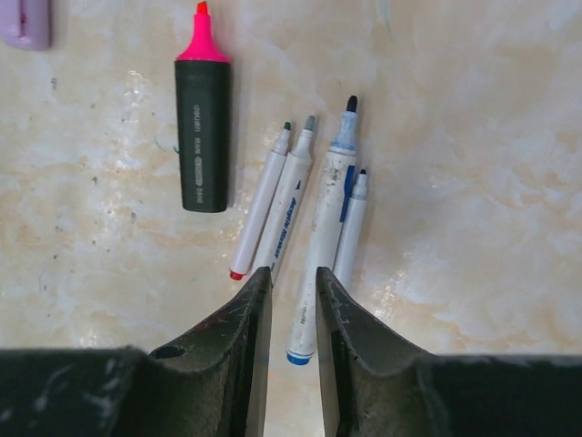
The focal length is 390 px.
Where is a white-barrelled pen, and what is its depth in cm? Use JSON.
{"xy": [276, 158], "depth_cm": 19.4}
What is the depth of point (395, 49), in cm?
18.2
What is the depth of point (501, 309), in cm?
19.8
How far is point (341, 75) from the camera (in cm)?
18.8
